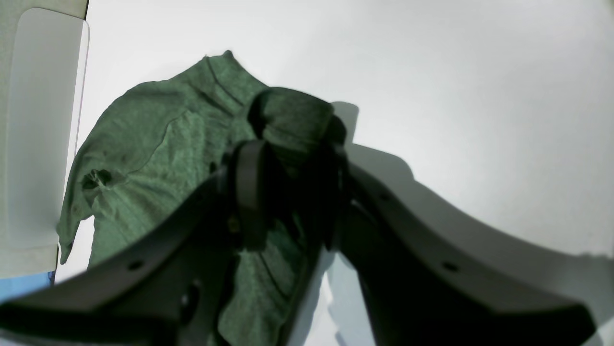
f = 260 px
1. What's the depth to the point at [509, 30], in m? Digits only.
0.096
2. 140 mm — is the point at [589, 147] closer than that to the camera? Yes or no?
Yes
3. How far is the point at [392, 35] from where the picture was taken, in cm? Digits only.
12.2
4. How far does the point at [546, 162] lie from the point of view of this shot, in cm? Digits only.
8.9
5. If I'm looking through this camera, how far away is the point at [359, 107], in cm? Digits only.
13.1
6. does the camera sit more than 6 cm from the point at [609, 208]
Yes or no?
Yes
